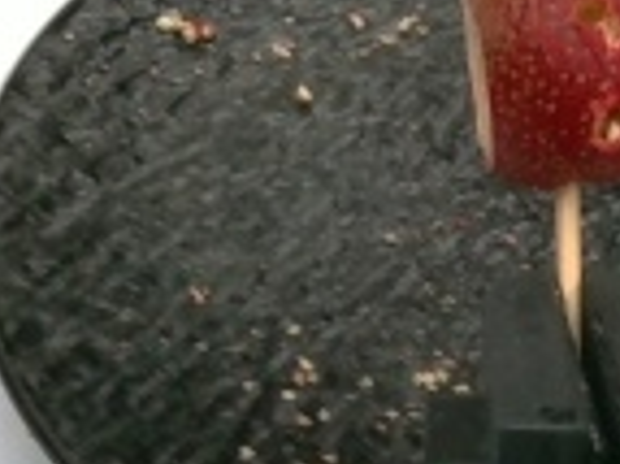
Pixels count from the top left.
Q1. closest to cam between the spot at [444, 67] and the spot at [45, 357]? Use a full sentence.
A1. Between the spot at [444, 67] and the spot at [45, 357], the one that comes first in depth is the spot at [45, 357].

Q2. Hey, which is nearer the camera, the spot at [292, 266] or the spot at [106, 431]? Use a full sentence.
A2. Between the spot at [292, 266] and the spot at [106, 431], the one more in the foreground is the spot at [106, 431].

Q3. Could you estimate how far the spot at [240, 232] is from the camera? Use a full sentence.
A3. Seen from the camera, the spot at [240, 232] lies at a depth of 197 millimeters.

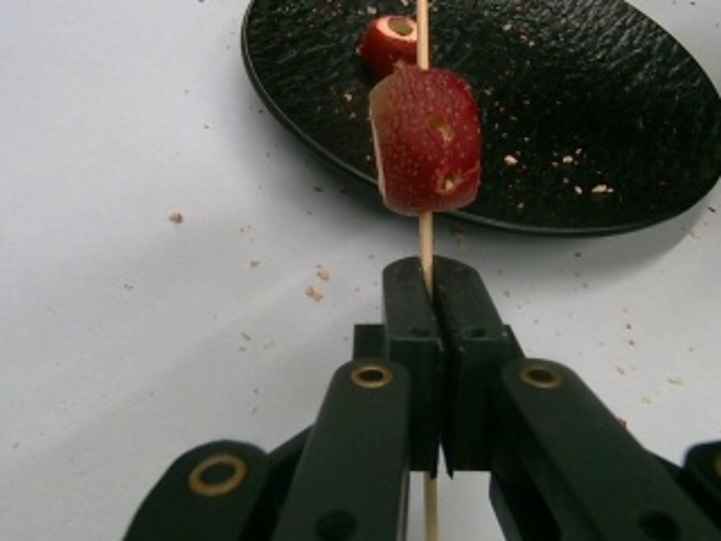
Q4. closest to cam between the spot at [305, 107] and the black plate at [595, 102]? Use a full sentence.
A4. Between the spot at [305, 107] and the black plate at [595, 102], the one that comes first in depth is the spot at [305, 107].

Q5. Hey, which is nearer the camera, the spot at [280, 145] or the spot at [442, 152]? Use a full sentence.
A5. Between the spot at [280, 145] and the spot at [442, 152], the one more in the foreground is the spot at [442, 152].

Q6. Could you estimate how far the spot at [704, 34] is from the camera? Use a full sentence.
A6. Seen from the camera, the spot at [704, 34] lies at a depth of 294 millimeters.

